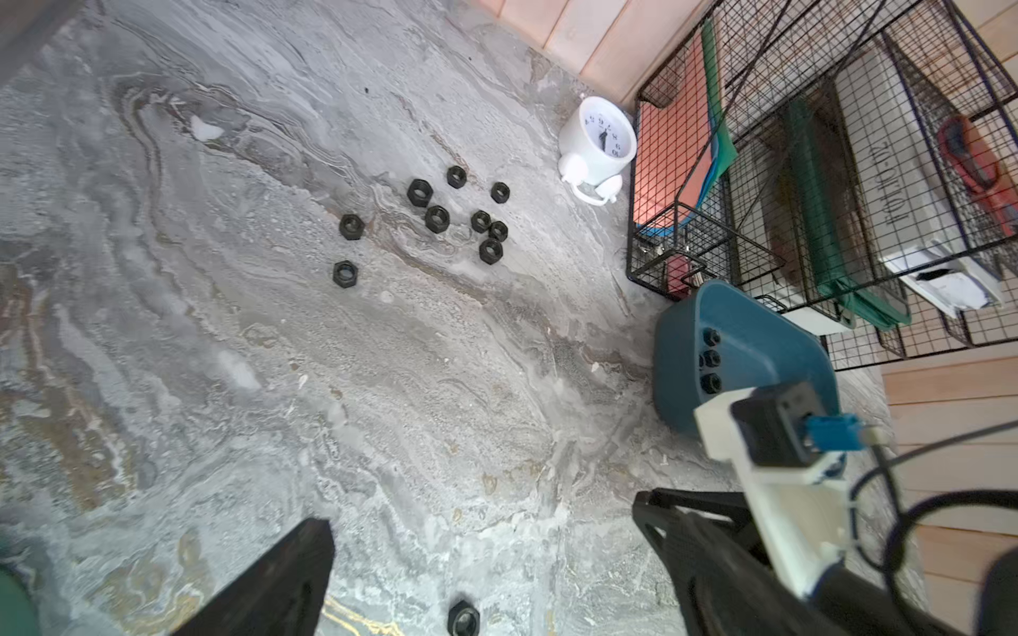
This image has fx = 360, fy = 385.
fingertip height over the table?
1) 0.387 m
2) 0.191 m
2) 0.191 m
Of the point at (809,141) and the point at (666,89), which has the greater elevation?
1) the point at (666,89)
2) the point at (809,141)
2) the point at (809,141)
